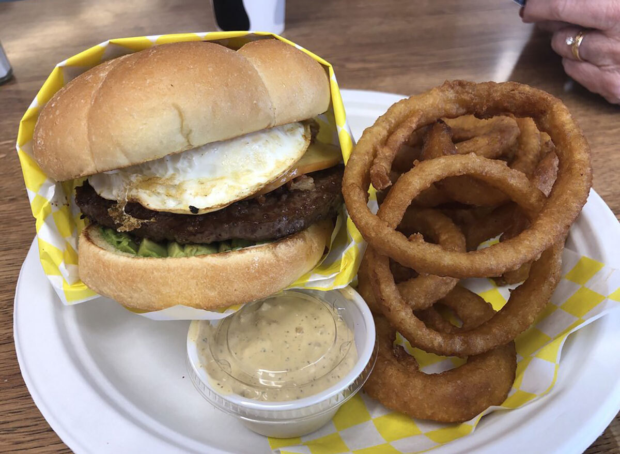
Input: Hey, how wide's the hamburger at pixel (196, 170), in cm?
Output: ~11.6 centimeters
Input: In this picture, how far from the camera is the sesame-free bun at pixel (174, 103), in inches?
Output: ~10.1 inches
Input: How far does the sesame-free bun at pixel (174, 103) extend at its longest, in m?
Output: ~0.113 meters
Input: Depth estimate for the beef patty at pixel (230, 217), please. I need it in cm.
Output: ~27.7 centimeters
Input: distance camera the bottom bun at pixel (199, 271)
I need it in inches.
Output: ~10.6 inches
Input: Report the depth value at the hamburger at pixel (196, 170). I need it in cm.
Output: ~27.4 centimeters
